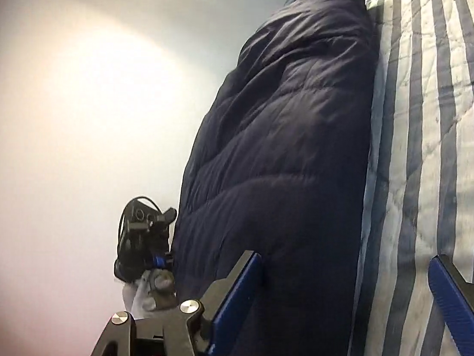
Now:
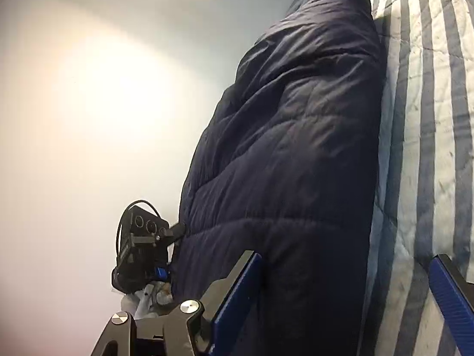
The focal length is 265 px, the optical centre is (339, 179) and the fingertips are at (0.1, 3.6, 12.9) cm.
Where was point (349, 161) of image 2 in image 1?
[343, 127]
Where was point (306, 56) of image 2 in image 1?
[305, 39]
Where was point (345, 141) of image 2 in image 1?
[340, 108]
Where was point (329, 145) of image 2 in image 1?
[326, 112]
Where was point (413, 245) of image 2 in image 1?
[402, 201]
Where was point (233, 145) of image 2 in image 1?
[236, 121]
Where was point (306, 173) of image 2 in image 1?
[305, 136]
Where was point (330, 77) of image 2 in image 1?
[327, 56]
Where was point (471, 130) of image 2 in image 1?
[454, 99]
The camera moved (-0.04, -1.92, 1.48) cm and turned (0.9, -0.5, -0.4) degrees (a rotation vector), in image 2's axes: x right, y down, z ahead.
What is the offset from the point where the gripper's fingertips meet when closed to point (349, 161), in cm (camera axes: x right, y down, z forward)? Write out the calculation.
Match in image 1: (343, 127)
Lens distortion: small
Corrected for the turn = (343, 127) rotated by (-0.9, 0.5, 0.4) degrees = (346, 131)
Parallax in y = 131 - 161 = -30 px
Pixels from centre = 131 - 179 = -48 px
Depth = (focal length * move down - pixels from centre * move ahead) / parallax = (265 * (-1.92) - (-48) * 1.48) / (-30) = (-508.8 - (-71.04)) / (-30) = -437.76 / (-30) = 14.6 cm
Right of the camera = (x - centre x) * depth / focal length = (349 - 339) * 14.6 / 265 = 0.6 cm
Down from the camera = (y - centre y) * depth / focal length = (161 - 179) * 14.6 / 265 = -1.0 cm
Offset = (right, down, depth) - fingertips = (0.6, -1.0, 14.6) - (0.1, 3.6, 12.9) = (0.5, -4.6, 1.7) cm
Would the fingertips close on that exact spot? no
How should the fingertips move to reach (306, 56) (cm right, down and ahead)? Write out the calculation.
Match in image 1: (305, 39)
Lens distortion: too large to triangulate
Depth by eye ≈ 18.2 cm
Right of the camera ≈ -2.5 cm
Down from the camera ≈ -9.2 cm
Offset = (right, down, depth) - fingertips = (-2.5, -9.2, 18.2) - (0.1, 3.6, 12.9) = (-2.6, -12.8, 5.3) cm
Would the fingertips close on that exact spot? no
